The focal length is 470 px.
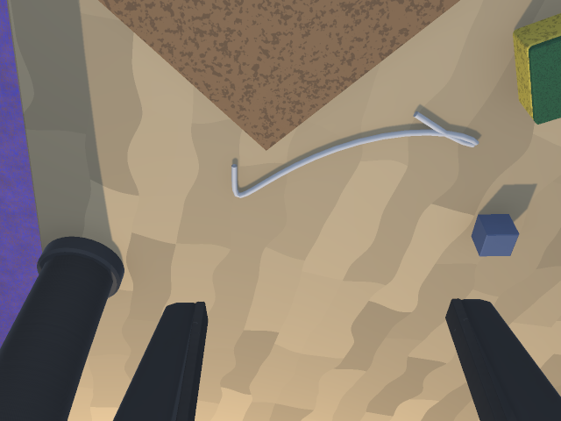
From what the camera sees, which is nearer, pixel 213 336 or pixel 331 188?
pixel 331 188

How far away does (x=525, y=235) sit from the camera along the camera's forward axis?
19.30 inches

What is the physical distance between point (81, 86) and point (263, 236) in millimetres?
226

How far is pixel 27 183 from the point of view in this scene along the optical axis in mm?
1391

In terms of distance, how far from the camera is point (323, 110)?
1.306ft

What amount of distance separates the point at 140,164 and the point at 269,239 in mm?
153

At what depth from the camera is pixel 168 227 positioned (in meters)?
0.49

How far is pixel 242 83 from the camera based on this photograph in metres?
0.33

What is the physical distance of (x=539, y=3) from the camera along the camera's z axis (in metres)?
0.34

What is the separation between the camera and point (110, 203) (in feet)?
1.55

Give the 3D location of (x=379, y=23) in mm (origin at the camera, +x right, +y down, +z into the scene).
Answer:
(63, -120, 300)

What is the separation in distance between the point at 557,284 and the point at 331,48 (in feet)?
1.36

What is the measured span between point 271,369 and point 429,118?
43.8cm

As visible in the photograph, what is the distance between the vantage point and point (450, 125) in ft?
1.33

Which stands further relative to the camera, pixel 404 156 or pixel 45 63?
pixel 404 156

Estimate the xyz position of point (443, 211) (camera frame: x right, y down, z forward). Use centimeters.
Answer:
(16.5, 0.1, 47.1)

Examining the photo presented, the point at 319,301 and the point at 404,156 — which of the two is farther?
the point at 319,301
